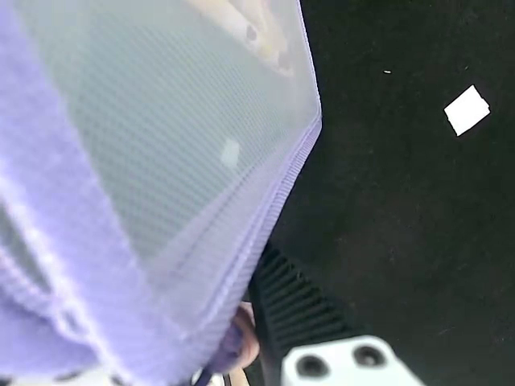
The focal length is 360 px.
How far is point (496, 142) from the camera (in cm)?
24.2
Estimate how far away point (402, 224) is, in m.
0.258
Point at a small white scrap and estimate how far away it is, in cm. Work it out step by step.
Location: (467, 111)
Edges: (456, 99), (476, 123)
Size in the image = √((476 - 456)² + (123 - 99)²) = 31 px
Physical size ≈ 2.1 cm
Distance from the camera = focal length × physical size / size in the image = 360 × 2.1 / 31 = 24.4 cm
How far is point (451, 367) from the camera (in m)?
0.291
